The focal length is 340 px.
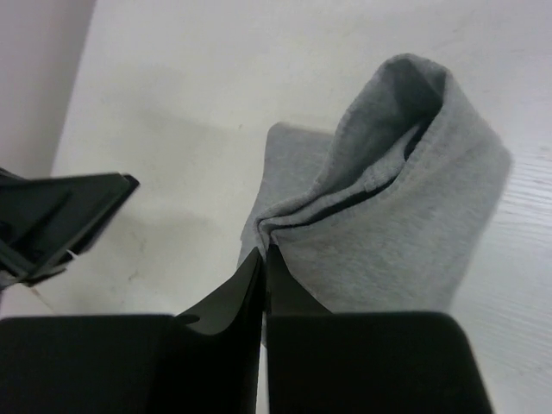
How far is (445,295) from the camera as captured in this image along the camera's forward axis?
253 mm

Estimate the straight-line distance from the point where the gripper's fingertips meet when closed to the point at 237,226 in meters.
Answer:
0.220

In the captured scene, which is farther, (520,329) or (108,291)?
(108,291)

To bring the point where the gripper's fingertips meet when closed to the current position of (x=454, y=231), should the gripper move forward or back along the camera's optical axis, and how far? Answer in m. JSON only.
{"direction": "forward", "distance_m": 0.093}

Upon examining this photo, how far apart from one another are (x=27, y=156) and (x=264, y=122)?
0.507 metres

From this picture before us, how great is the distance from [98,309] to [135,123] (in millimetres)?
269

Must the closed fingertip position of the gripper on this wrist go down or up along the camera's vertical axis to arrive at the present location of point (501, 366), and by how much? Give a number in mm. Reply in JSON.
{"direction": "down", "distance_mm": 90}

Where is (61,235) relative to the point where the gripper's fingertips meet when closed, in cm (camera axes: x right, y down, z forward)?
(-14.2, -0.2, 8.0)

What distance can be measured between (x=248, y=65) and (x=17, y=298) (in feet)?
1.918

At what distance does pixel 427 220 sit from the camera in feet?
0.765

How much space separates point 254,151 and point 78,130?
0.372 m

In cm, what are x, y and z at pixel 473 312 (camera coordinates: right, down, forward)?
(14.4, 7.5, 24.7)

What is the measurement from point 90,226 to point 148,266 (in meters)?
0.205

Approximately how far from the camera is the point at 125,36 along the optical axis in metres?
0.520

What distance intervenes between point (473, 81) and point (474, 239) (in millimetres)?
123

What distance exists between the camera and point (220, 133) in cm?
39.3

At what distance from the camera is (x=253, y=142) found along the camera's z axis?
368 mm

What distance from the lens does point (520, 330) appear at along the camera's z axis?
23.1 cm

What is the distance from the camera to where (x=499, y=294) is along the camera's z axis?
9.42 inches

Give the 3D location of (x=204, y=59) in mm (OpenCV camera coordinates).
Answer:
(-91, -187, 421)

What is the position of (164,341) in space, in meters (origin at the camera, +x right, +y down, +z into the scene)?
(-0.011, 0.013, 0.033)

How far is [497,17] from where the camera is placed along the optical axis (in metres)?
0.259

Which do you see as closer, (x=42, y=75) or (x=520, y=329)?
(x=520, y=329)

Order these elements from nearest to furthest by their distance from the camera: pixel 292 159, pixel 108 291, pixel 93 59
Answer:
pixel 292 159, pixel 108 291, pixel 93 59

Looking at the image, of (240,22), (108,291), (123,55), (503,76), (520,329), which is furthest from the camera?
(123,55)

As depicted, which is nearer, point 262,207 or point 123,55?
point 262,207

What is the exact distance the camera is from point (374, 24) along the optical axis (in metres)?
0.310
